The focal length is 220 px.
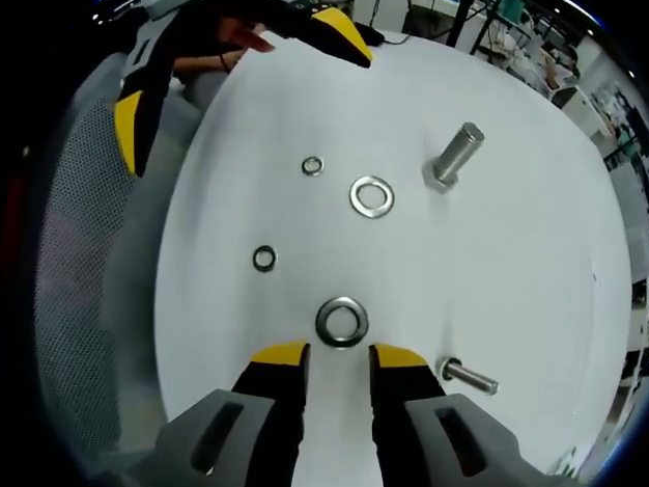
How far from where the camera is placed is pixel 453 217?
16.1 centimetres

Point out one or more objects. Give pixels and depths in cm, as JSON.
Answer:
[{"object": "small upright bolt", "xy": [468, 377], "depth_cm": 9.8}]

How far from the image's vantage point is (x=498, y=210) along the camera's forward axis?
163 mm

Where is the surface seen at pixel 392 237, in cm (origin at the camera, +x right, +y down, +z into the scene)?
(5.0, -0.5, 15.8)

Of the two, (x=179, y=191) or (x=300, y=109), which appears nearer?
(x=179, y=191)

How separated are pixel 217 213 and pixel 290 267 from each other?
0.079 metres

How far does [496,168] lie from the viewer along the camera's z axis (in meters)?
0.175

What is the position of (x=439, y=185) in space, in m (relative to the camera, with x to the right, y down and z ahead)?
(0.096, -0.050, 0.164)

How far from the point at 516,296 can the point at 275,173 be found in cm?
24.5

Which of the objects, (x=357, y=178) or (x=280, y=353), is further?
(x=357, y=178)

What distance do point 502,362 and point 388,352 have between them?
143mm

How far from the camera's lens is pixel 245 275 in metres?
0.153

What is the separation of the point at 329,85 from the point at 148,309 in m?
0.300

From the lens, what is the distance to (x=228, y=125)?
193 mm

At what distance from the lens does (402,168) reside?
173mm

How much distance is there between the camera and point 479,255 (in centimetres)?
15.2

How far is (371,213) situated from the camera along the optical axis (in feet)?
0.532

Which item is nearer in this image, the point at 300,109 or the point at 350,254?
the point at 350,254
